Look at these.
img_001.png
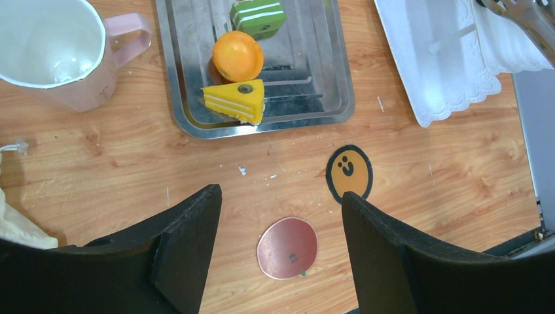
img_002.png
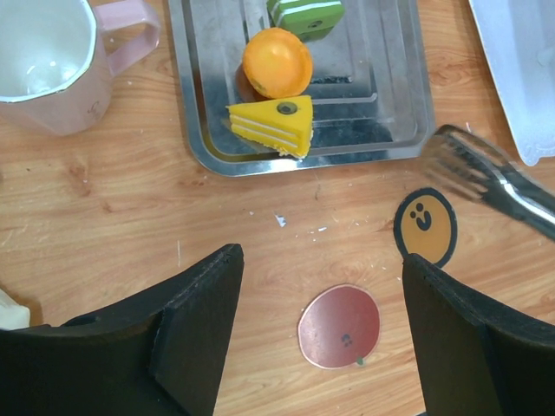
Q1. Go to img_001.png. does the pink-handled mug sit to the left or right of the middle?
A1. Left.

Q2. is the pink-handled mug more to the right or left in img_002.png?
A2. Left.

